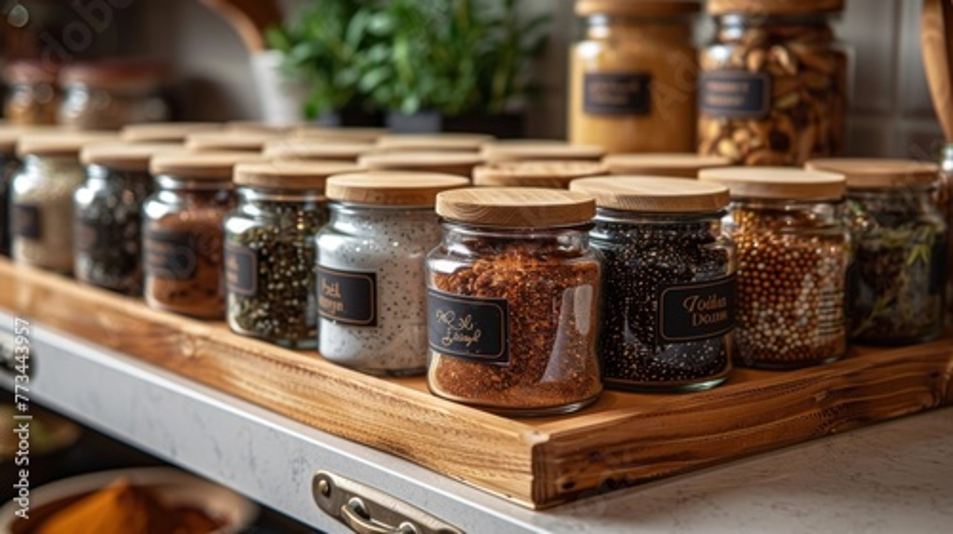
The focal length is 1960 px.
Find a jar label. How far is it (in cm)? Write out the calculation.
Position in the image: (467, 327)
Edges: (427, 309), (507, 344)
Size in pixels = √((507 - 427)² + (344 - 309)²) = 87 px
Actual size ≈ 3.4 cm
Distance = focal length × actual size / size in pixels = 1960 × 3.4 / 87 = 76.6 cm
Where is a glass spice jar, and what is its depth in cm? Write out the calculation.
Position in the image: (515, 302)
Edges: (509, 187), (519, 414)
Size in pixels = √((519 - 509)² + (414 - 187)²) = 227 px
Actual size ≈ 9.0 cm
Distance = focal length × actual size / size in pixels = 1960 × 9.0 / 227 = 77.7 cm
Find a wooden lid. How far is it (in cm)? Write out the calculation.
Position in the image: (515, 206)
Edges: (437, 205), (593, 208)
Size in pixels = √((593 - 437)² + (208 - 205)²) = 156 px
Actual size ≈ 6.2 cm
Distance = focal length × actual size / size in pixels = 1960 × 6.2 / 156 = 77.9 cm
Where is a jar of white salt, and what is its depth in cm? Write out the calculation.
Position in the image: (378, 269)
Edges: (366, 372), (389, 172)
Size in pixels = √((389 - 366)² + (372 - 172)²) = 201 px
Actual size ≈ 8.7 cm
Distance = focal length × actual size / size in pixels = 1960 × 8.7 / 201 = 84.8 cm
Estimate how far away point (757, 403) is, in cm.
81.8
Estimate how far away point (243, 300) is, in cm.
91.8
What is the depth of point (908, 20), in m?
0.992
